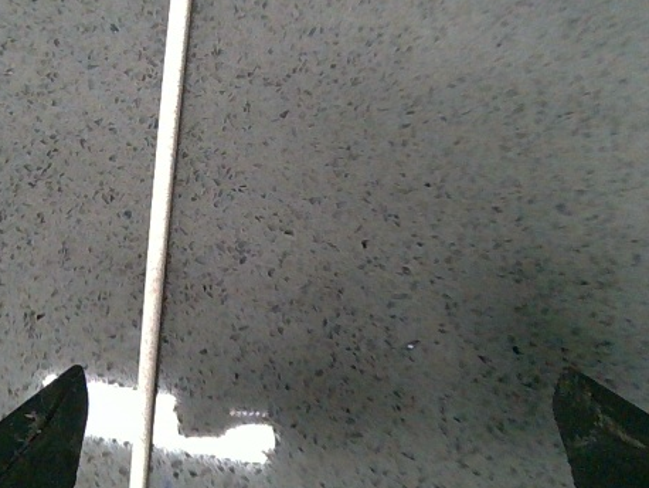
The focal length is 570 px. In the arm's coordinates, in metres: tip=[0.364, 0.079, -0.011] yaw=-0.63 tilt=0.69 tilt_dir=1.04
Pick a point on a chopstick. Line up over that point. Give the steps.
Chopstick: pixel (165, 214)
Spot straight below the gripper: (307, 365)
Gap right in the image ≈ -0.049 m
Gap up in the image ≈ 0.050 m
Image right, in the arm's axes = (cos(yaw), sin(yaw)) = (cos(-0.63), sin(-0.63)) = (0.808, -0.589)
Image up, in the arm's axes = (-sin(yaw), cos(yaw)) = (0.589, 0.808)
Move = gap right * image right + gap up * image up = -0.049 * (0.808, -0.589) + 0.050 * (0.589, 0.808) = (-0.010, 0.069) m
Goal = tip + move = (0.364, 0.079) + (-0.010, 0.069) = (0.354, 0.148) m
Distance to move = sqrt((-0.010)^2 + 0.069^2) = 0.070 m
Already lined up (within 0.02 m)? 0.070 >= 0.02, so no
